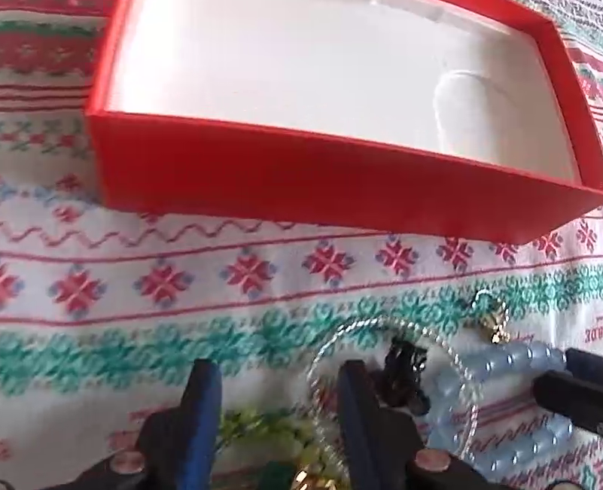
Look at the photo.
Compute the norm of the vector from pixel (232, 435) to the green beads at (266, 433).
It's about 0.01 meters.

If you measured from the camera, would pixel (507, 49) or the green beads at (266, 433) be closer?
Should be the green beads at (266, 433).

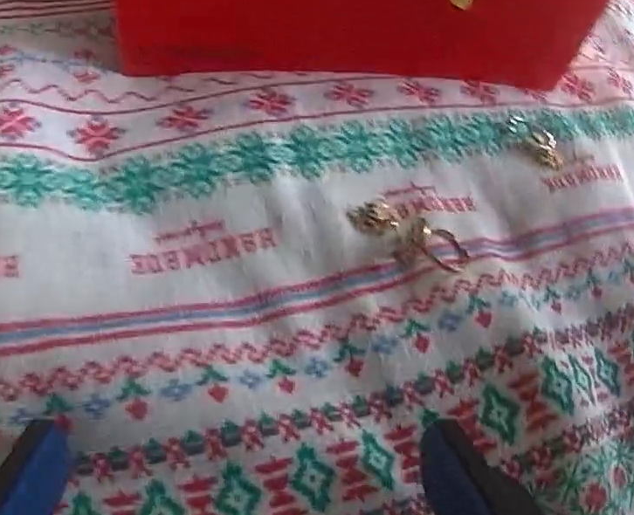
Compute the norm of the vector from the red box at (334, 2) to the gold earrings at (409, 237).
It's about 0.08 meters.

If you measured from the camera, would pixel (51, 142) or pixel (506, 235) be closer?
Should be pixel (51, 142).

